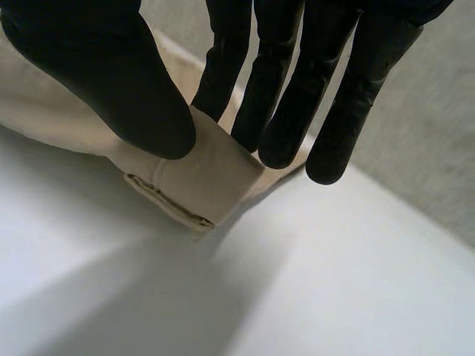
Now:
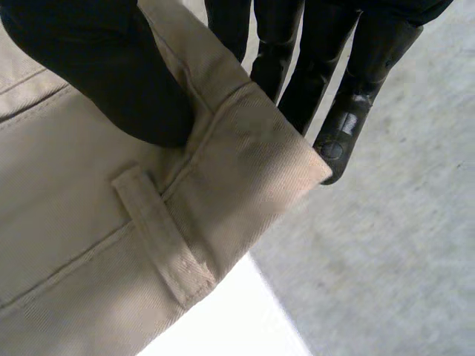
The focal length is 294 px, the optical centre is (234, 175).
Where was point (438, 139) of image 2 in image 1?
out of view
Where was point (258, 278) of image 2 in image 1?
[379, 187]
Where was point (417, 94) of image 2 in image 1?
out of view
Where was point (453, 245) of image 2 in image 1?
out of view
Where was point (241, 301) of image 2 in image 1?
[377, 206]
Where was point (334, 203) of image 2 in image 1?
[436, 80]
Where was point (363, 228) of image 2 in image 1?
out of view
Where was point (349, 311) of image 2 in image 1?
out of view
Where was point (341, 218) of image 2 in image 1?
[449, 92]
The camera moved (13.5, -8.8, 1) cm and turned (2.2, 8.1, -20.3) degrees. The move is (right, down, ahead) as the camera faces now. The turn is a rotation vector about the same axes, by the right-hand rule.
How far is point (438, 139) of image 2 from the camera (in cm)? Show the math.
In image 1: out of view, so can't triangulate
Estimated depth ≈ 52.9 cm
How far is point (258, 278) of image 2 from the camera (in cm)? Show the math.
In image 1: (379, 187)
Lens distortion: small
Corrected for the turn = (379, 187) rotated by (-2.2, -8.1, 20.3) degrees = (318, 237)
Shift in x = 318 - 258 = 60 px
Pixels from centre = 318 - 234 = 84 px
Depth = (focal length × move right - pixels from centre × move ahead) / shift = (294 × 13.5 - 84 × 1) / 60 = (3969 - 84) / 60 = 3885 / 60 = 64.8 cm
